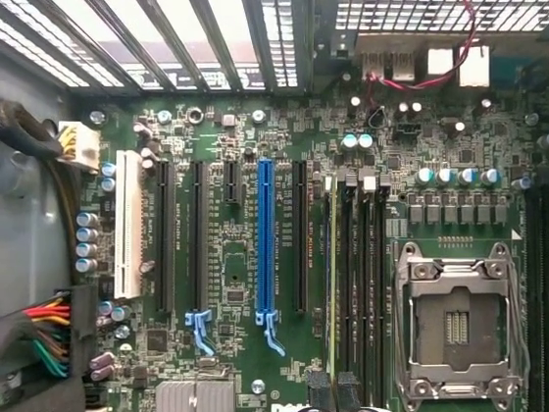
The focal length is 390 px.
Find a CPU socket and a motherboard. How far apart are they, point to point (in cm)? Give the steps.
CPU socket: pixel (458, 326), depth ≈ 23.4 cm
Motherboard: pixel (390, 237), depth ≈ 23.7 cm
Gap across the image ≈ 6.8 cm
Depth gap = 23.7 - 23.4 = 0.3 cm
Straight-line distance = √(gap across the image² + depth gap²) = √(6.8² + 0.3²) = 6.8 cm
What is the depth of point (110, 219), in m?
0.235
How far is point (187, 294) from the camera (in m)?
0.235
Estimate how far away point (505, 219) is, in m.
0.233
